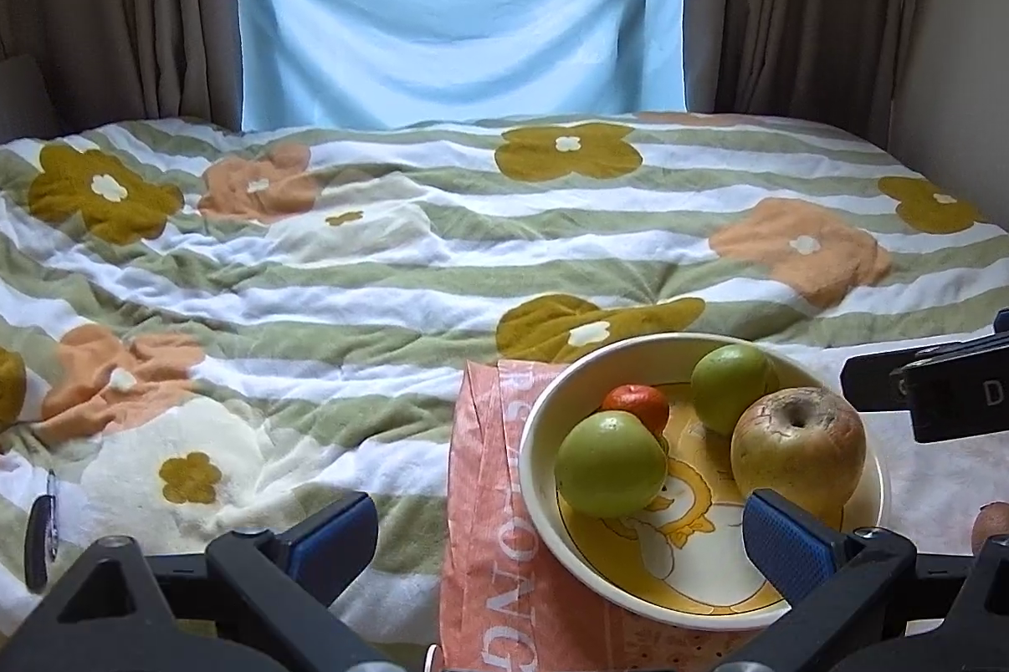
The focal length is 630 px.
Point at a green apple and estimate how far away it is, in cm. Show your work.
Pixel: (612, 461)
Opposite edges: (565, 501), (651, 433)
Span in the image = sqrt((651 - 565)**2 + (501 - 433)**2) = 110 px
Real span ~ 5.4 cm
Distance = focal length * real span / span in the image = 630 * 5.4 / 110 = 30.9 cm
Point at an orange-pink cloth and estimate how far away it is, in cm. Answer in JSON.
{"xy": [514, 612], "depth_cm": 28.5}
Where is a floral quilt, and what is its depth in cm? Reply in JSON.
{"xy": [193, 322], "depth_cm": 79.1}
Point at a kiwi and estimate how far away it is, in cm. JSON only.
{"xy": [997, 517], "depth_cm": 28.5}
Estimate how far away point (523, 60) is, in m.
1.467
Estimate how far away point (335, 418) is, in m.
0.649
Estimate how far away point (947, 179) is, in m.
1.258
